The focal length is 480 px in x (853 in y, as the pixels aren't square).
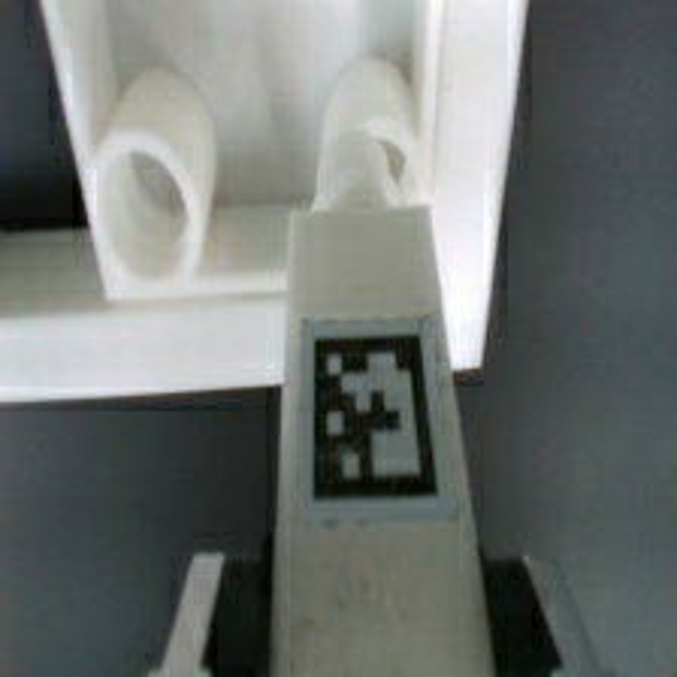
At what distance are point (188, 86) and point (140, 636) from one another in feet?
0.610

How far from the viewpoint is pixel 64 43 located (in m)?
0.126

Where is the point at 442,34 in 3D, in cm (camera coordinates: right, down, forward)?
(2.6, -4.5, 12.7)

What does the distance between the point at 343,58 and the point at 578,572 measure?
0.668 feet

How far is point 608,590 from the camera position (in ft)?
0.865

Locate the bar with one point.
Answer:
[370, 394]

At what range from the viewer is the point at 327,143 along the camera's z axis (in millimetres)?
143

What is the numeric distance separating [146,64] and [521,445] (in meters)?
0.179

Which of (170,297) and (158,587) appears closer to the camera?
(170,297)

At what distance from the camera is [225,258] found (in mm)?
157

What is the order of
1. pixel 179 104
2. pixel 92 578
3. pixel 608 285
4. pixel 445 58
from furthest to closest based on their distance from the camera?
pixel 92 578 > pixel 608 285 > pixel 179 104 > pixel 445 58

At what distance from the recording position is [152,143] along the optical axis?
0.136 m

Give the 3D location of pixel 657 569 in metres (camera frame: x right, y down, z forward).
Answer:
(0.170, 0.072, 0.259)

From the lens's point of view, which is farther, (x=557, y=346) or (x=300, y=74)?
(x=557, y=346)

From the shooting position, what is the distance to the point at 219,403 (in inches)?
8.21

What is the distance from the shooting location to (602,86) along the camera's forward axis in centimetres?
16.2

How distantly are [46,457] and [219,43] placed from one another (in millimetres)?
142

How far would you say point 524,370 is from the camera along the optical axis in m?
0.207
